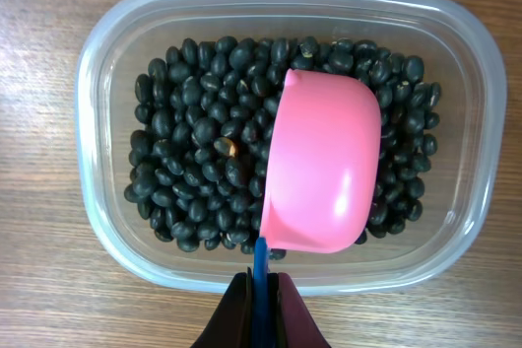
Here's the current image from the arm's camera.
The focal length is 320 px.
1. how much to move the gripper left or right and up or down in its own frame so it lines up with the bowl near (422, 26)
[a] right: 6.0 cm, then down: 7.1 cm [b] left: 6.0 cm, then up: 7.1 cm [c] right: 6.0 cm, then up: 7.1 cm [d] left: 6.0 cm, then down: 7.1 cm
[c] right: 6.0 cm, then up: 7.1 cm
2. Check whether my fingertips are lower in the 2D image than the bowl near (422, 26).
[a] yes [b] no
[a] yes
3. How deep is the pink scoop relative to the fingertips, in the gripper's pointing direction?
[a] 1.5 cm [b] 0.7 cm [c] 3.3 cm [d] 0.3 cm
[c] 3.3 cm
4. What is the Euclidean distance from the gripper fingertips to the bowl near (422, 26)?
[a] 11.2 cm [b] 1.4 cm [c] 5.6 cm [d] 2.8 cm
[a] 11.2 cm
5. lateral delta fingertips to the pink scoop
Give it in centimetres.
right: 1.4 cm
